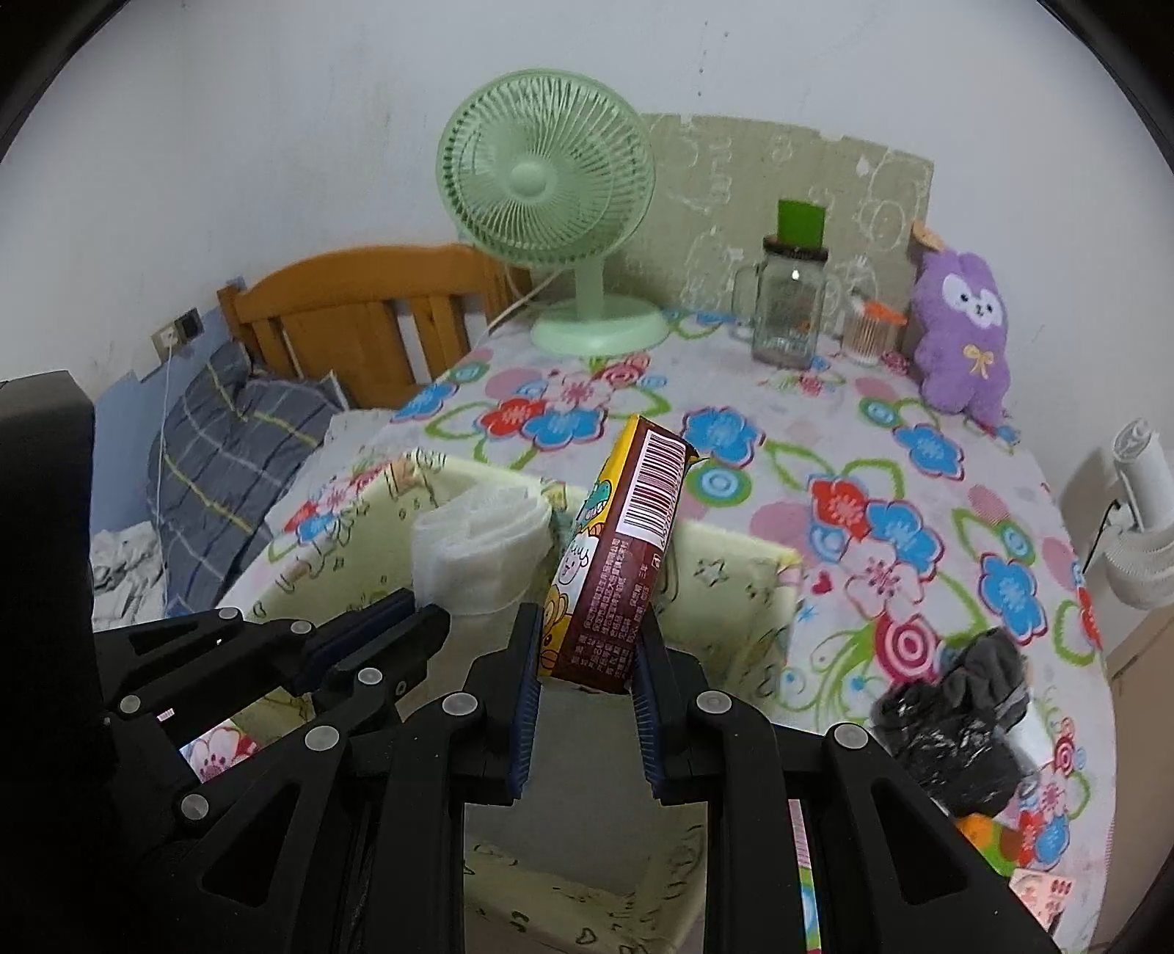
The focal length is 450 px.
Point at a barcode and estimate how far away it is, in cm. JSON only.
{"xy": [646, 518], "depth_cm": 11.0}
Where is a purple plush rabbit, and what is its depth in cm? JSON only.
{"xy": [947, 369], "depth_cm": 35.8}
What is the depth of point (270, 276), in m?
0.753
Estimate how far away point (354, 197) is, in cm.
59.9
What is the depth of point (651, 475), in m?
0.114
